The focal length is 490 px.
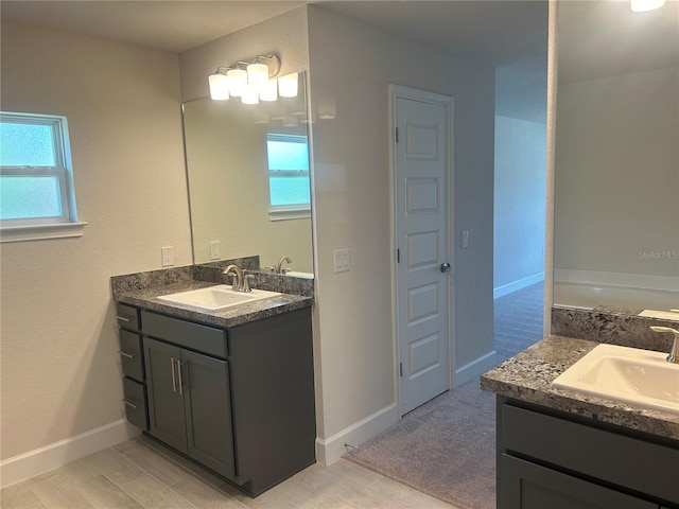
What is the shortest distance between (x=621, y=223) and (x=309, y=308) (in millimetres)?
1462

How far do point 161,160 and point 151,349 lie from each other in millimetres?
1154

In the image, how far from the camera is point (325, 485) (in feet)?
7.99

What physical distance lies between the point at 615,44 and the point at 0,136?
277cm

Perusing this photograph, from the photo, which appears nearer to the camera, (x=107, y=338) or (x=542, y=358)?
(x=542, y=358)

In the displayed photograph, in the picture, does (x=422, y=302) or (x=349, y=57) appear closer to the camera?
(x=349, y=57)

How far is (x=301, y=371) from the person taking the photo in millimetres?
2537

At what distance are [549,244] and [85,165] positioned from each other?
2.40 meters

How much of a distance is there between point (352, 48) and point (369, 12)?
20cm

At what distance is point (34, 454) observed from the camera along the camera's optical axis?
8.54ft

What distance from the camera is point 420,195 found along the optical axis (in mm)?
3107

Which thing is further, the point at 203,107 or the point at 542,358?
the point at 203,107

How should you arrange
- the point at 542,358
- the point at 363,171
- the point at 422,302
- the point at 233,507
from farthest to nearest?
the point at 422,302 > the point at 363,171 > the point at 233,507 > the point at 542,358

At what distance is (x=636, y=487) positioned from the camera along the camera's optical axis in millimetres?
1223

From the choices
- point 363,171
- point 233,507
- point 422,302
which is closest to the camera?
point 233,507

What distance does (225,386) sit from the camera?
2250 millimetres

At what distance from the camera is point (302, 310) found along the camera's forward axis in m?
2.51

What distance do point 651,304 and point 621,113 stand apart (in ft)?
2.17

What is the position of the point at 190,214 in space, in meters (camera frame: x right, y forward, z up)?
(-0.96, 3.16, 0.26)

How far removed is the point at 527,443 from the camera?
1.38 metres

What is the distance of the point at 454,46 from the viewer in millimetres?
3084

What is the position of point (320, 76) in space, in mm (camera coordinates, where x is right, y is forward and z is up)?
(-93, 2436, 885)

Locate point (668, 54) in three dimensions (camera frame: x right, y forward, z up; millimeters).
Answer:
(1051, 1560, 638)
